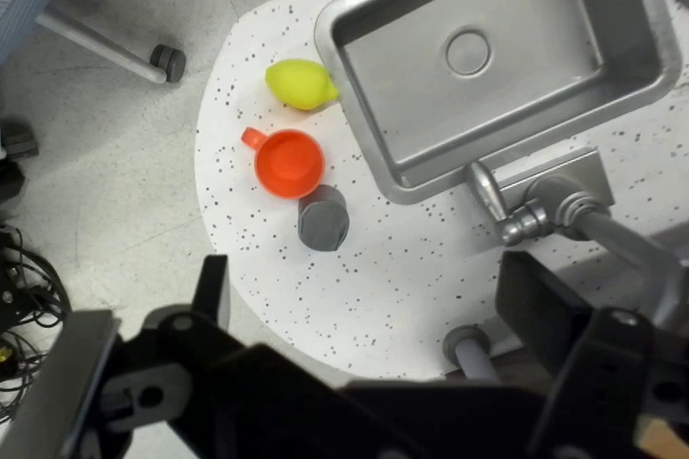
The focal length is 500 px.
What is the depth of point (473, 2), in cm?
45.2
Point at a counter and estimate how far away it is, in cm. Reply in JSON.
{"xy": [404, 269], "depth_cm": 46.1}
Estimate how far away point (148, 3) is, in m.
0.950
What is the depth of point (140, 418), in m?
0.113
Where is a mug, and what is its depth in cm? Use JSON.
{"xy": [289, 164], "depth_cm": 43.1}
